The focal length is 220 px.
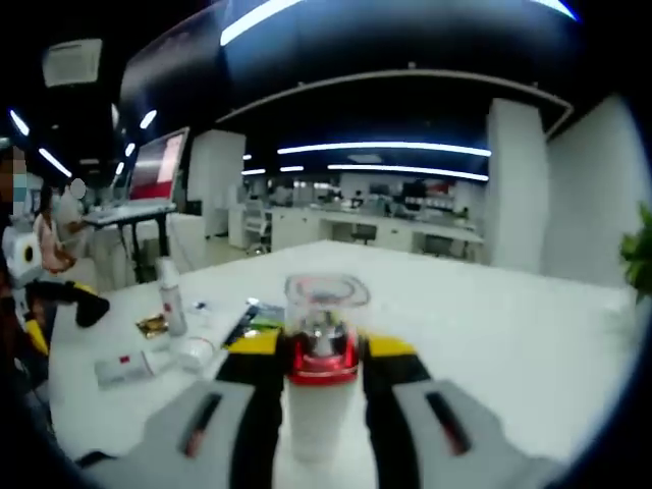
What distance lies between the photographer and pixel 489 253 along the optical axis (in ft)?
6.625

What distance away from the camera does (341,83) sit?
2485 mm

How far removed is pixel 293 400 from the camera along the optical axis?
9.6cm

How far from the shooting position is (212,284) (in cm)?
47.0

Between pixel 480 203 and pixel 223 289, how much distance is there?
5.288 metres

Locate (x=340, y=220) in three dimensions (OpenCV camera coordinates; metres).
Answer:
(0.225, -0.261, 2.763)

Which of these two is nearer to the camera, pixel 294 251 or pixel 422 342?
pixel 422 342

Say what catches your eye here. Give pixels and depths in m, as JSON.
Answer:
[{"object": "upright bottle", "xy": [320, 409], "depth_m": 0.096}]

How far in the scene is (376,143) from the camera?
4229mm

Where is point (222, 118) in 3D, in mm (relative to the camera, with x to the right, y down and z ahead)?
(-2065, -2500, 3499)

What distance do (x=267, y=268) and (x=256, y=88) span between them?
11.033 feet

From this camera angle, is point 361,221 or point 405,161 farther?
point 405,161

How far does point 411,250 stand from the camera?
2222 millimetres

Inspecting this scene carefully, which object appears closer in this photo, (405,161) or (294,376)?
(294,376)

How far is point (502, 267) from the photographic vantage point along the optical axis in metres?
1.802

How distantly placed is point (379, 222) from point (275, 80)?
8.444ft

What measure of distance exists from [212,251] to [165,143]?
313.3cm

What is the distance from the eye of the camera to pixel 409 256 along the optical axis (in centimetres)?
89.1
